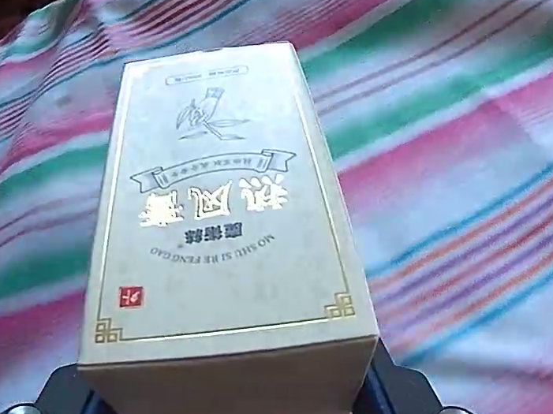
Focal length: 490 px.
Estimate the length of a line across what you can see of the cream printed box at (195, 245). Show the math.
Physical span ≈ 5.0 cm
Opposite edges: (92, 258), (349, 228)
Span in pixels = √((349 − 92)² + (258 − 228)²) = 259 px
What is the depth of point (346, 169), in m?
0.162
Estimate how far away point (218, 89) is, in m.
0.122
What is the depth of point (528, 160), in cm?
14.4
